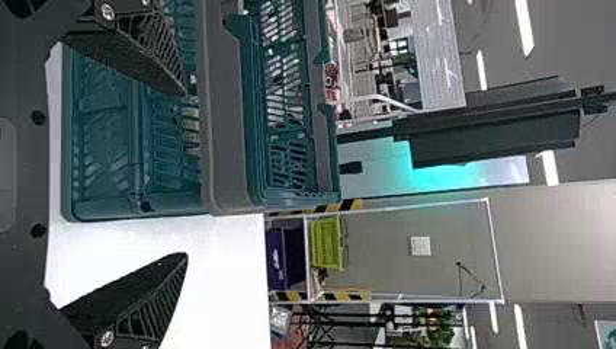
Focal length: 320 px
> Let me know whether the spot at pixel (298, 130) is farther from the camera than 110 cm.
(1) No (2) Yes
1
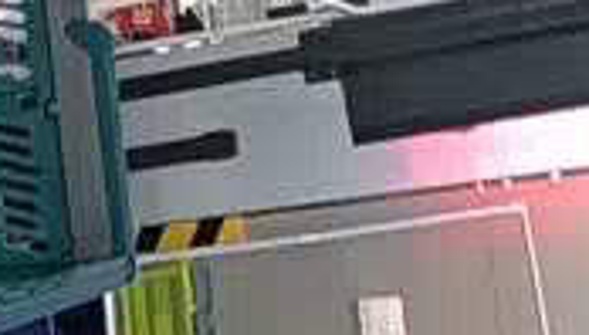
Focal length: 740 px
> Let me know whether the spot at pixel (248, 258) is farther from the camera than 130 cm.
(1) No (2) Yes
2
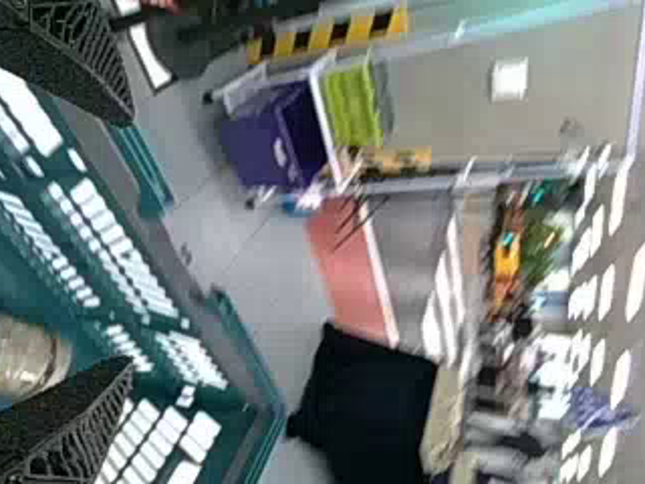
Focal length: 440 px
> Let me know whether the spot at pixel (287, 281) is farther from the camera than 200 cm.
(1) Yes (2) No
1
